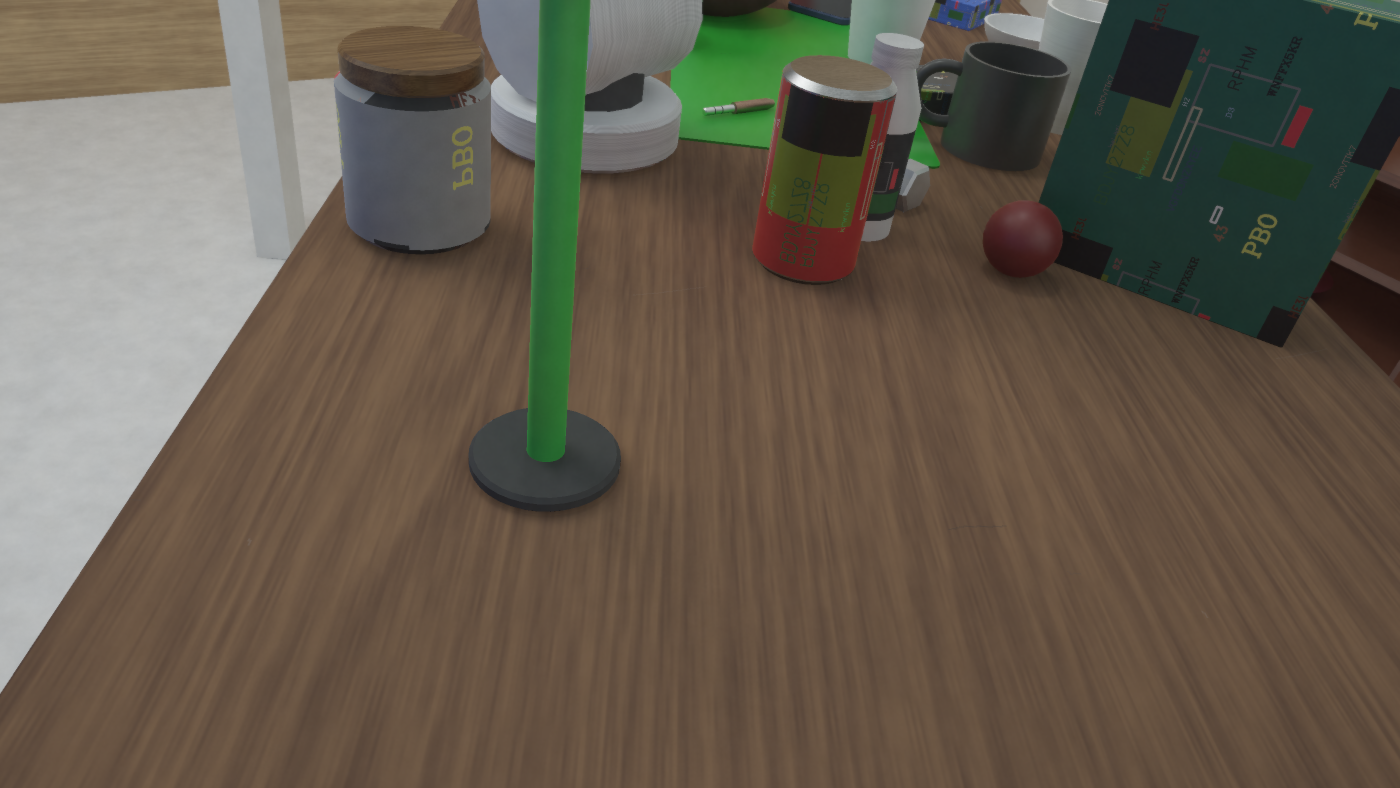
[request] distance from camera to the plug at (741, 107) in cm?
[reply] 83.0 centimeters
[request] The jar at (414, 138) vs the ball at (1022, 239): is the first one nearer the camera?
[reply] yes
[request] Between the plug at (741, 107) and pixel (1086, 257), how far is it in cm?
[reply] 31.0 centimeters
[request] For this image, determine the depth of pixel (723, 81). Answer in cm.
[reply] 89.7 centimeters
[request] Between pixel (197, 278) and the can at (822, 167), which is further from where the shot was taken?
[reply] pixel (197, 278)
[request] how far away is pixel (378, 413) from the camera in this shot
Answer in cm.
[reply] 46.8 centimeters
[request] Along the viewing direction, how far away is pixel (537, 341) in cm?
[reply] 40.7 centimeters
